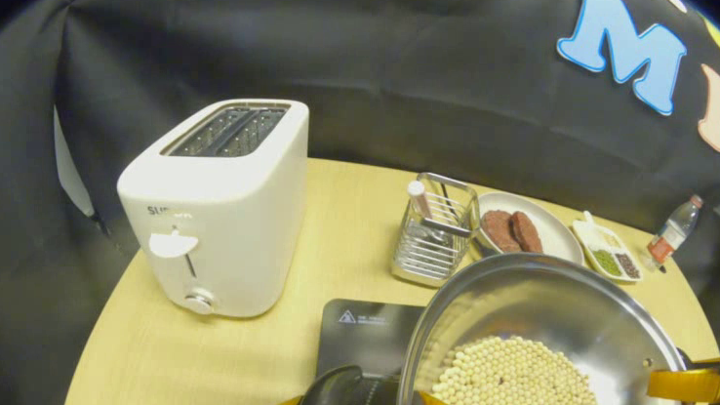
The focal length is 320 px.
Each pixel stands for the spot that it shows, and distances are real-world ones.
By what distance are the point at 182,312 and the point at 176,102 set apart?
16.99 inches

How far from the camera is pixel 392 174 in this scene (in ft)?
1.90

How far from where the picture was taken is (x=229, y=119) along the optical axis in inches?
11.84

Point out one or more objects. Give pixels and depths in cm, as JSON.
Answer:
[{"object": "pot", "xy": [550, 366], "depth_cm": 19.1}, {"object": "toaster", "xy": [218, 205], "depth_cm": 18.2}, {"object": "counter", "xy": [169, 375], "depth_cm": 19.9}]

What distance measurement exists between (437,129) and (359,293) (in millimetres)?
362

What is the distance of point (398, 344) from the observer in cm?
23.0

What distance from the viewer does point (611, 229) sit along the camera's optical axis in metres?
0.58

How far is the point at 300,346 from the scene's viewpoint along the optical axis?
10.19 inches

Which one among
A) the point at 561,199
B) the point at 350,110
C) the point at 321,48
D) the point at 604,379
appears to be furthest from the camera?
the point at 561,199

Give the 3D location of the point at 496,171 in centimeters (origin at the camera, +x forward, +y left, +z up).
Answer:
(58.2, -26.9, 8.1)

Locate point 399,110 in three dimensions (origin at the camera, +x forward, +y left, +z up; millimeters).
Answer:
(518, -67, 182)

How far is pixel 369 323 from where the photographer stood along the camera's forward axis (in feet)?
0.80

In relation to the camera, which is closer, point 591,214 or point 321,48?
point 321,48

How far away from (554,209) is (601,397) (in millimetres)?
515

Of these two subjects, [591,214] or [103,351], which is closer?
[103,351]

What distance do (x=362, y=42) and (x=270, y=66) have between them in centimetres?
15.1

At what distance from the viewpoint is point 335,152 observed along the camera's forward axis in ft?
1.89

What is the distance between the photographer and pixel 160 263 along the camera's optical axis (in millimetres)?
210
